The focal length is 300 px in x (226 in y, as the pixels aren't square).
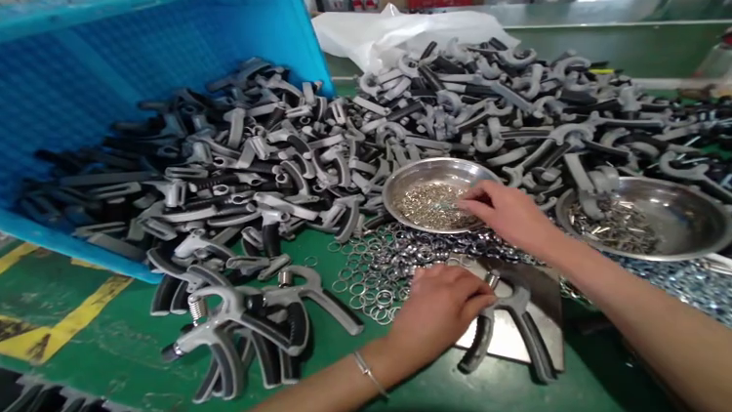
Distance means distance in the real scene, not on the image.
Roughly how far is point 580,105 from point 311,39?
56.1 centimetres

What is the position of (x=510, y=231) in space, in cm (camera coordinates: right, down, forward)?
(16.0, 3.8, 32.1)

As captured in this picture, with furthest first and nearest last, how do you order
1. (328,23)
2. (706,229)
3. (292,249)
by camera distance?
(328,23)
(292,249)
(706,229)

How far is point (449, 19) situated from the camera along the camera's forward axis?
787mm

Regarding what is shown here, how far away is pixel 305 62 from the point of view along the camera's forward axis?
0.652 meters

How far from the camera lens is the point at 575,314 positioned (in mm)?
354

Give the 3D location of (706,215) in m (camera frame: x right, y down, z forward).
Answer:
(0.429, 0.017, 0.334)

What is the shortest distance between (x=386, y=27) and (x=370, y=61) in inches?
6.65

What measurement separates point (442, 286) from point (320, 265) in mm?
224

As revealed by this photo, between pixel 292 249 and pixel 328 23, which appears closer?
pixel 292 249

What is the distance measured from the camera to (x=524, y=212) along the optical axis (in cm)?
32.7

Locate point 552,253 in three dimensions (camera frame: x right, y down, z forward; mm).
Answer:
(186, 63, 287)

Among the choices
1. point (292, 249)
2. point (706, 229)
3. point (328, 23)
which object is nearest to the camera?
point (706, 229)

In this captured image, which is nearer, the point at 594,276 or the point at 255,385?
the point at 594,276

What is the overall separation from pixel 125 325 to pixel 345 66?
119.3 centimetres

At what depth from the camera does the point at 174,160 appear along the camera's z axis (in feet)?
1.790

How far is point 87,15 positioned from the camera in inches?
12.45

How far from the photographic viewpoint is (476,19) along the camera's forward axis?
2.714 ft

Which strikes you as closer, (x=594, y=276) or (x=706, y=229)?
(x=594, y=276)

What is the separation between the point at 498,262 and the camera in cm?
42.1

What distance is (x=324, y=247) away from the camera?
0.519 metres

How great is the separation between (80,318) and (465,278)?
559mm

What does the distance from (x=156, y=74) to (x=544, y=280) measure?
0.795 meters
